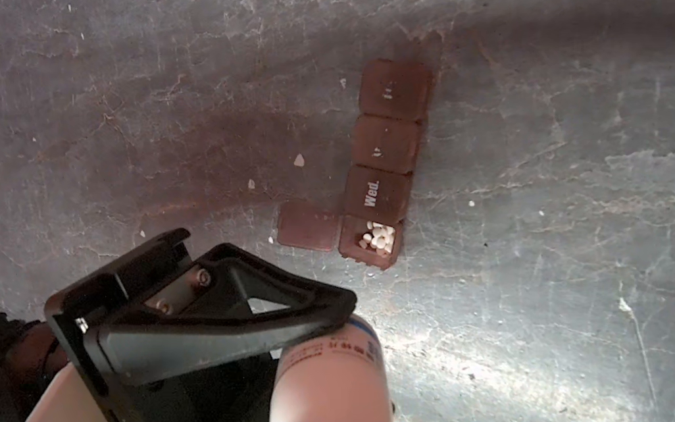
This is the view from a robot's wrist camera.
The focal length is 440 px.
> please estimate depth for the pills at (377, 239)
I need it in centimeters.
Estimated at 28.2 cm.
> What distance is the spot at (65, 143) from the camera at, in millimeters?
Somewhere near 466 mm.
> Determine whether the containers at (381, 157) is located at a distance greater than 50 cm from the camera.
Nope
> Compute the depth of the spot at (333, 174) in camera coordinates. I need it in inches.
It's 12.5 in away.
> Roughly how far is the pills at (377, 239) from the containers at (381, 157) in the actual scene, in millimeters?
It's about 47 mm.
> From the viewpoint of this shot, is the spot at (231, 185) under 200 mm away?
Nope
